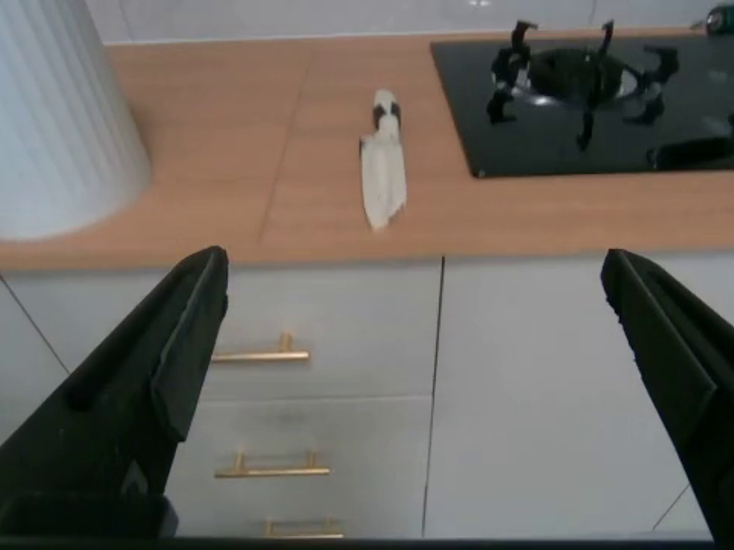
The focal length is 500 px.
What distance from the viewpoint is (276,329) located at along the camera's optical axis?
50.8cm

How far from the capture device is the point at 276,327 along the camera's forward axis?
50.6 cm

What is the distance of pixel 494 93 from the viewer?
627 millimetres

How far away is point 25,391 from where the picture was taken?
57.9cm

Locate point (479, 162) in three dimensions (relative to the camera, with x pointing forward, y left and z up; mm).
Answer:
(495, -112, 112)

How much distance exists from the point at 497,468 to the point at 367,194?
512mm

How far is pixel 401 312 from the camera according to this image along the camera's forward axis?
1.613ft

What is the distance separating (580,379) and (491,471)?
259 mm

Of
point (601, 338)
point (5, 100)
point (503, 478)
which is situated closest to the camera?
point (5, 100)

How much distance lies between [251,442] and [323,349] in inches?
8.77

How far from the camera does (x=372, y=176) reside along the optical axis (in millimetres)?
468

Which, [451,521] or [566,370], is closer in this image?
[566,370]

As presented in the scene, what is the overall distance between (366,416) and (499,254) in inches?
12.10

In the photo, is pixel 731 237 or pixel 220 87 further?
pixel 220 87

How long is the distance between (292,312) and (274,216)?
0.100 m

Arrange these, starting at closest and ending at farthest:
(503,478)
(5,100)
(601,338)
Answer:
1. (5,100)
2. (601,338)
3. (503,478)

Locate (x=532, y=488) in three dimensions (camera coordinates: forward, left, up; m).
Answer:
(0.808, -0.272, -0.351)

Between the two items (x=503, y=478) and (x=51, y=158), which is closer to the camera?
(x=51, y=158)

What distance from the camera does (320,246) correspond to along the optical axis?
0.412 metres

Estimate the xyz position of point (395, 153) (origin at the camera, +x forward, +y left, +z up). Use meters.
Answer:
(0.497, -0.028, 0.121)

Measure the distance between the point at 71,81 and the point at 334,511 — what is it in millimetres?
740

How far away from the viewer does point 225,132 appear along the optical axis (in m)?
0.580

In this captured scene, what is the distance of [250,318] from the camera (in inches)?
19.40
